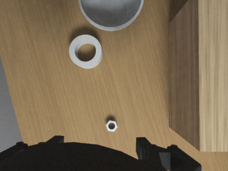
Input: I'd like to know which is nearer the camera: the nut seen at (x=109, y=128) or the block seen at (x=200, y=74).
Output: Depth-wise, of the nut seen at (x=109, y=128) and the block seen at (x=200, y=74), the nearer is the block.
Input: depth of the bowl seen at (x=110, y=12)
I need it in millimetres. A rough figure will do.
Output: The depth at the bowl seen at (x=110, y=12) is 254 millimeters.
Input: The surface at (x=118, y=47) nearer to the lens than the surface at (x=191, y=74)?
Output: nope
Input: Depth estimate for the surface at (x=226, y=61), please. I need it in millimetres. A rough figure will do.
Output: The z-distance from the camera to the surface at (x=226, y=61) is 158 millimeters.
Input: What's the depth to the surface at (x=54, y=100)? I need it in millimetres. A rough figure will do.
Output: From the look of it, the surface at (x=54, y=100) is 260 millimeters from the camera.
